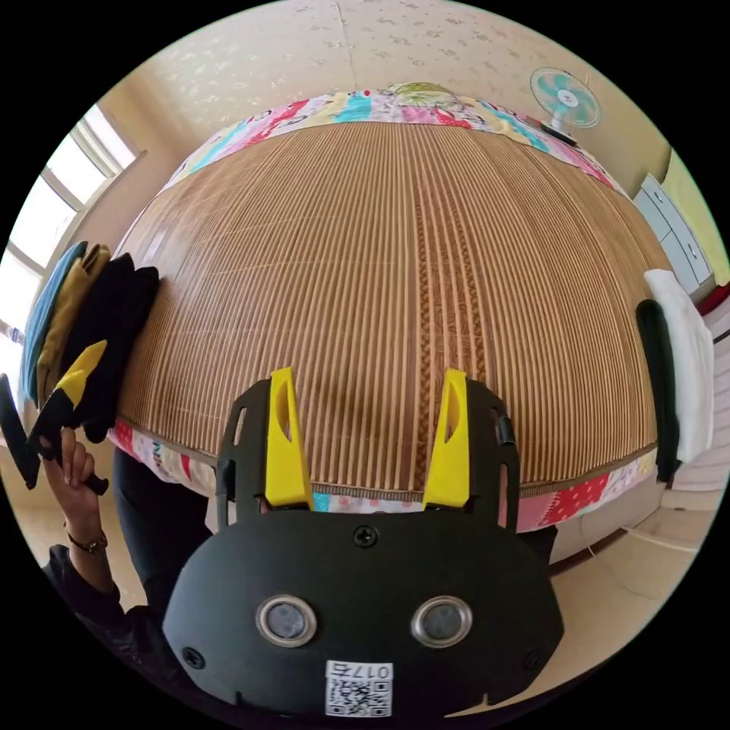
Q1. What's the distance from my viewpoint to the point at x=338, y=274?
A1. 23.9 cm

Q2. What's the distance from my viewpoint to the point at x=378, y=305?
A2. 22.3 cm

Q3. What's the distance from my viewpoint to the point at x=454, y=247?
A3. 23.2 cm

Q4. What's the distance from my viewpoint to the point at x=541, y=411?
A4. 17.6 cm

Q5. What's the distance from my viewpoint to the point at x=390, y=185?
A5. 27.8 cm

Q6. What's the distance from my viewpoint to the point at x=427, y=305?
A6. 21.6 cm

